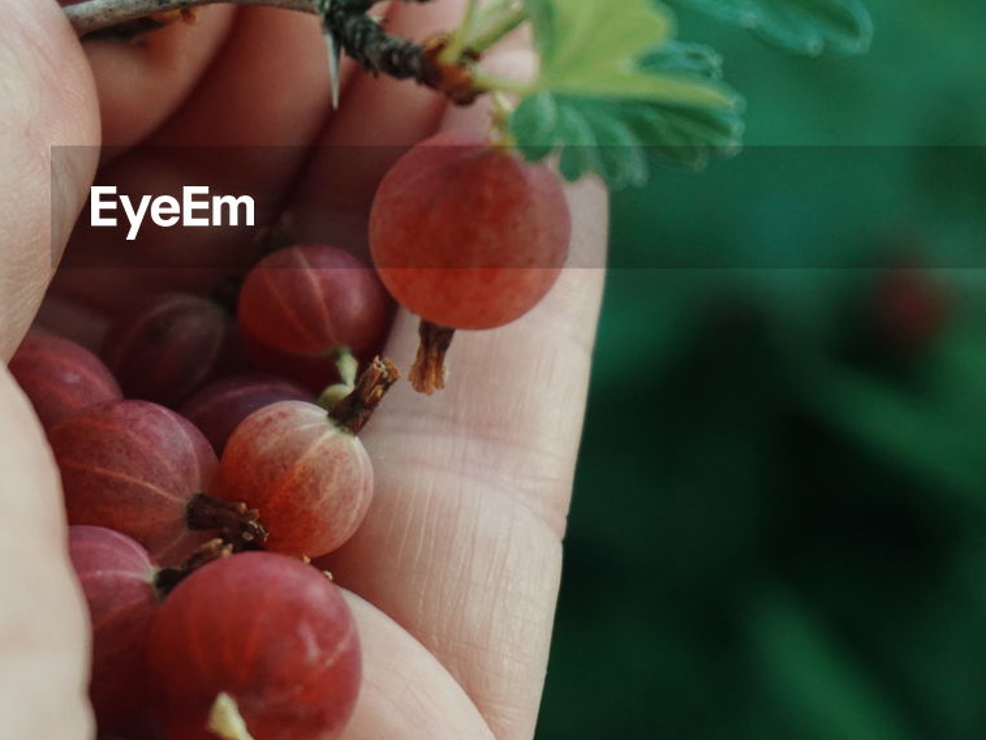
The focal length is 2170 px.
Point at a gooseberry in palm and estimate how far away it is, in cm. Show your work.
Location: (146, 478)
Edges: (56, 425), (254, 542)
Size in the image = √((254 − 56)² + (542 − 425)²) = 230 px
Physical size ≈ 2.1 cm
Distance = focal length × physical size / size in the image = 2170 × 2.1 / 230 = 19.8 cm
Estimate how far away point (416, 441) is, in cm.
24.8
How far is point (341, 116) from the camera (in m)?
0.266
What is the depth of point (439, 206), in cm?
17.9
